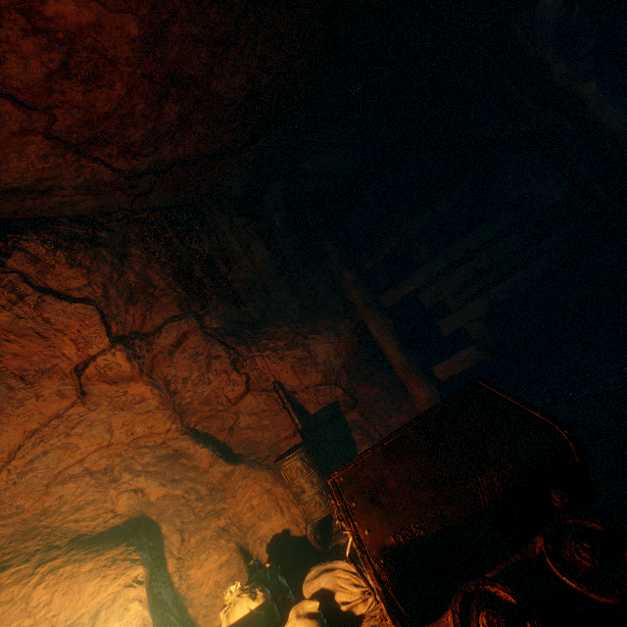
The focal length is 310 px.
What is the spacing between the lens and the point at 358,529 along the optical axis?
1.95m

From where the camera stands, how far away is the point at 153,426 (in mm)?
4758

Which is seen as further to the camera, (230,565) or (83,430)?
(83,430)

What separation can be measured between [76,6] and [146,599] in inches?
188

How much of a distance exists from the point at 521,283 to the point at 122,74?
195 inches

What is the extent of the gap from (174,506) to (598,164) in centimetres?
838

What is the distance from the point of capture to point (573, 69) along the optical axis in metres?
4.66

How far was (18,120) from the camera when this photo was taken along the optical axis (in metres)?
2.71

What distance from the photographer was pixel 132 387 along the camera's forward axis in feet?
14.3

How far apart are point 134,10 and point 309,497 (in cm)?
505

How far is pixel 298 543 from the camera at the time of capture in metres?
4.20

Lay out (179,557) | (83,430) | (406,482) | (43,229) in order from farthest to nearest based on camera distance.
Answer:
(83,430) > (179,557) > (43,229) > (406,482)

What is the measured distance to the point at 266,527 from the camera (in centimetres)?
427

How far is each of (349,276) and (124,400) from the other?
374 centimetres

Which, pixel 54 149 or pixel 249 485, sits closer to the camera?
pixel 54 149

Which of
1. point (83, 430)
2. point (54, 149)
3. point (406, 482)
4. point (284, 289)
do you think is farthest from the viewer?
point (284, 289)

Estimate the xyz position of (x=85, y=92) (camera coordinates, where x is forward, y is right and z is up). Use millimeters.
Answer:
(2766, -2009, 1949)

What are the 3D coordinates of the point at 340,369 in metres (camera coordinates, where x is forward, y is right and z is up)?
(5.58, 0.48, -1.00)

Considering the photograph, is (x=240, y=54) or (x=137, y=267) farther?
(x=137, y=267)

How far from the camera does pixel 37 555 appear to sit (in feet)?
10.7

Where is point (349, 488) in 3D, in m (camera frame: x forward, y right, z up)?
(2.24, 0.26, -1.25)

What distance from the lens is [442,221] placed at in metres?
6.07

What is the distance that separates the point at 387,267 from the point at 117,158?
455 cm
